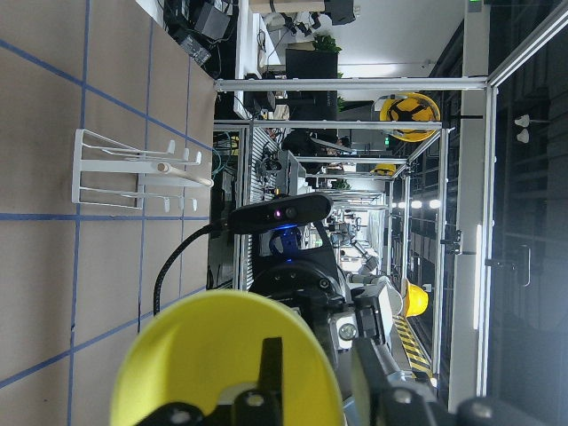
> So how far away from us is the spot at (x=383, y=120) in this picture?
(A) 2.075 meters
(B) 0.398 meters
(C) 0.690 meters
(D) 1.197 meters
(A) 2.075 meters
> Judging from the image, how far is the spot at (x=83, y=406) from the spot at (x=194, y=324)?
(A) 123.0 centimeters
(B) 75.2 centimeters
(B) 75.2 centimeters
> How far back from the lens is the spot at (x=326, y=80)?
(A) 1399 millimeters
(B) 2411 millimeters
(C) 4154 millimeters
(A) 1399 millimeters
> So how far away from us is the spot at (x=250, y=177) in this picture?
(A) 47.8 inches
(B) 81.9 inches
(B) 81.9 inches
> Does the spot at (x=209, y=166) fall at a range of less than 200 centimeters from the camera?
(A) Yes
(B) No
(A) Yes
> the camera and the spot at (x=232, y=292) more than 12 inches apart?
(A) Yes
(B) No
(B) No
